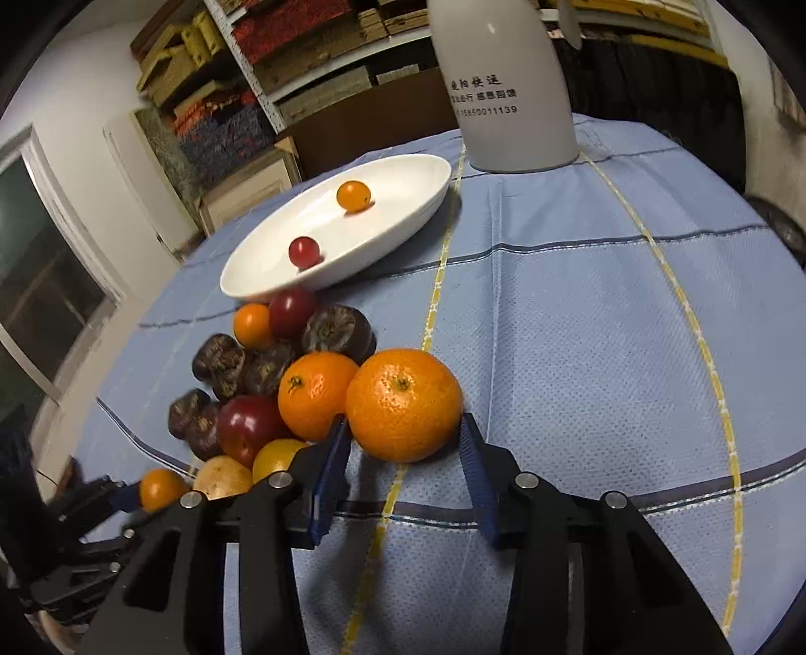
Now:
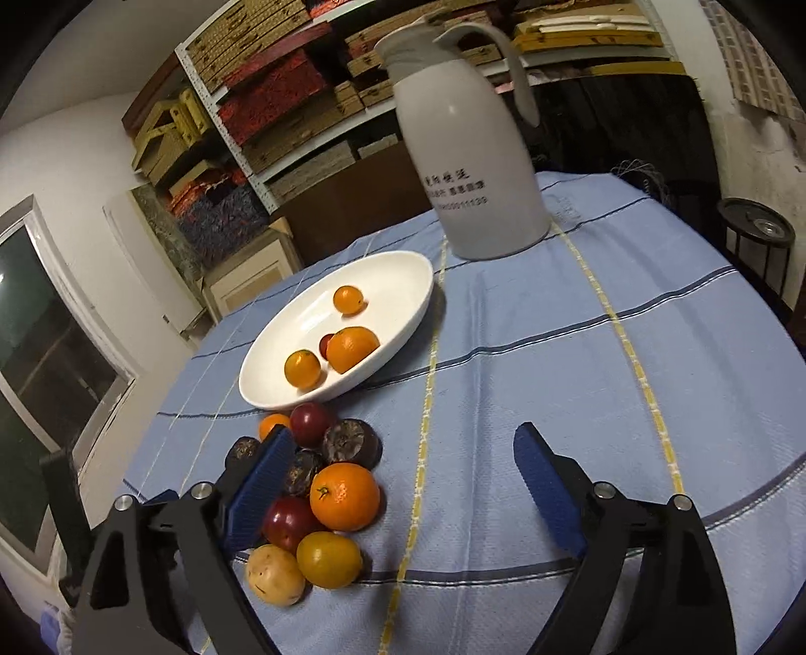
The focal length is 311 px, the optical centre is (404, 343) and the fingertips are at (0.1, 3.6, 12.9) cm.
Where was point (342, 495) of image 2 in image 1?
[318, 387]
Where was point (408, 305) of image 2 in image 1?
[419, 195]
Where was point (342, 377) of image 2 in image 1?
[335, 259]
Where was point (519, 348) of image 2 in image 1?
[545, 251]
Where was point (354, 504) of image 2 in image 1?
[334, 401]
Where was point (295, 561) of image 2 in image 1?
[250, 477]
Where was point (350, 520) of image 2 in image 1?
[326, 424]
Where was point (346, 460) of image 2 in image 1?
[329, 350]
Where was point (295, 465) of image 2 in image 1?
[268, 360]
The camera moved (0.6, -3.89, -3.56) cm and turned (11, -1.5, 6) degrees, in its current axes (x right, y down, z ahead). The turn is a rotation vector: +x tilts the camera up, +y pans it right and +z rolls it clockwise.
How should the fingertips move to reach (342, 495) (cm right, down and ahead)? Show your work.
Match in image 1: (318, 387)
Lens distortion: too large to triangulate
Estimated depth: about 15.9 cm
Right of the camera: about -3.5 cm
Down from the camera: about 8.6 cm
From the fingertips = (right, down, depth) - fingertips = (-3.5, 8.6, 15.9) - (0.1, 3.6, 12.9) = (-3.6, 5.0, 3.0) cm
Between the fingers? no
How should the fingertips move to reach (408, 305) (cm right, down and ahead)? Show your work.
Match in image 1: (419, 195)
Lens distortion: too large to triangulate
Estimated depth: about 33.0 cm
Right of the camera = (x - centre x) * depth / focal length = (408 - 404) * 33.0 / 311 = 0.4 cm
Down from the camera = (y - centre y) * depth / focal length = (305 - 343) * 33.0 / 311 = -4.0 cm
From the fingertips = (right, down, depth) - fingertips = (0.4, -4.0, 33.0) - (0.1, 3.6, 12.9) = (0.3, -7.6, 20.1) cm
Between the fingers? no
